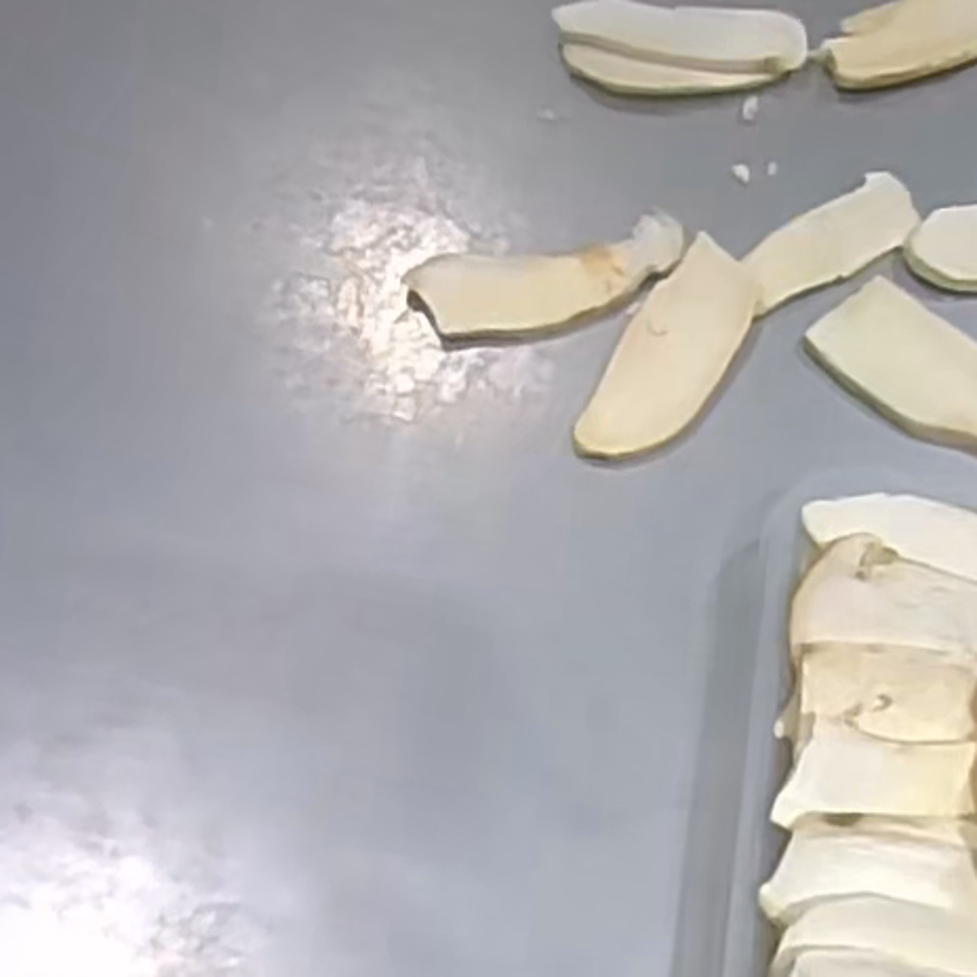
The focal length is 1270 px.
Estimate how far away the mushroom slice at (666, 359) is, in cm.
29.0
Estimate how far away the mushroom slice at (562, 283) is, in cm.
29.9
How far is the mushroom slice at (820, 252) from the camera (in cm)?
30.2
